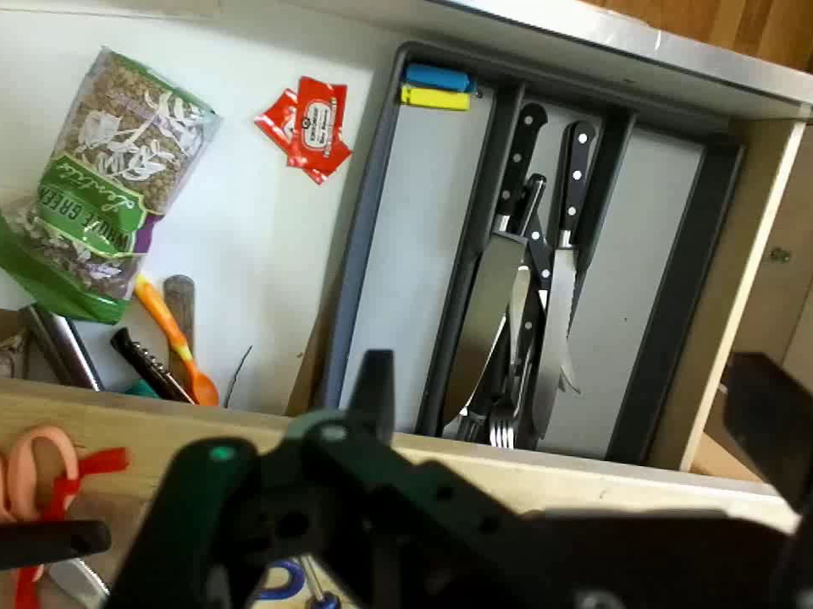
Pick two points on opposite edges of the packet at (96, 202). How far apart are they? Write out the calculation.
True size ≈ 22.0 cm
Edge pixels: (29, 294), (181, 89)
Size in pixels = √((181 - 29)² + (294 - 89)²) = 255 px
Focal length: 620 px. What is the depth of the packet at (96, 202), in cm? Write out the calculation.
Distance from the camera = focal length × true size / size in pixels = 620 × 22.0 / 255 = 53.5 cm
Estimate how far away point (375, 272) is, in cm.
58.7
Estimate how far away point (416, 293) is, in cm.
59.8
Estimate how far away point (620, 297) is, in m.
0.641
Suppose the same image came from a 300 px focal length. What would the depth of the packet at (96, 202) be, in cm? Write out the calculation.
Distance from the camera = focal length × true size / size in pixels = 300 × 22.0 / 255 = 25.9 cm
